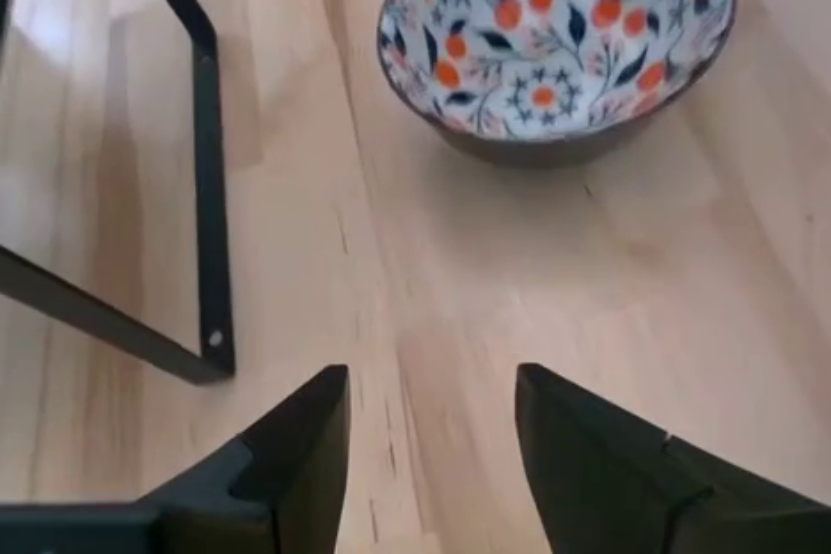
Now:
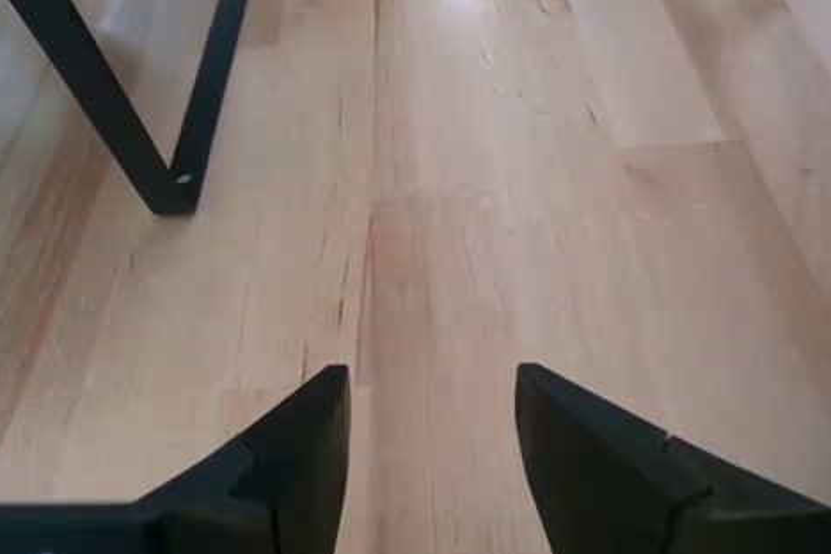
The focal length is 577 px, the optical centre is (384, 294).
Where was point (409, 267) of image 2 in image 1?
[444, 397]
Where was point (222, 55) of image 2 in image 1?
[218, 187]
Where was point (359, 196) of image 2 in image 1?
[382, 326]
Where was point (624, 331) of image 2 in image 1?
hidden
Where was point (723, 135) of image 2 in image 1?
[720, 190]
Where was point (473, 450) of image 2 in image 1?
out of view
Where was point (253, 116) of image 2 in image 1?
[263, 252]
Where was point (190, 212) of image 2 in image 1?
[230, 374]
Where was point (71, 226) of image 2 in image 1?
[131, 405]
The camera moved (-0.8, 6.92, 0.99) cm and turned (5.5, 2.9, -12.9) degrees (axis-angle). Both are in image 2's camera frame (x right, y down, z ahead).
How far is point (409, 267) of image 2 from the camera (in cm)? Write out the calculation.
In image 1: (444, 397)
Lens distortion: small
With the camera's turn undone = (444, 397) rotated by (-5.5, -2.9, 12.9) degrees = (385, 462)
Disparity in y = 462 − 267 = 195 px
Pixels from centre = 462 − 294 = 168 px
Depth = (focal length × move down − pixels from centre × move ahead) ÷ disparity = (577 × 6.92 − 168 × 0.99) ÷ 195 = (3992.84 − 166.32) ÷ 195 = 3826.52 ÷ 195 = 19.6 cm
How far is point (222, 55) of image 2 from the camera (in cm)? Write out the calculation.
In image 1: (218, 187)
Lens distortion: small
With the camera's turn undone = (218, 187) rotated by (-5.5, -2.9, 12.9) degrees = (211, 204)
Disparity in y = 204 − 55 = 149 px
Pixels from centre = 204 − 294 = -90 px
Depth = (focal length × move down − pixels from centre × move ahead) ÷ disparity = (577 × 6.92 − (-90) × 0.99) ÷ 149 = (3992.84 − (-89.1)) ÷ 149 = 4081.94 ÷ 149 = 27.4 cm
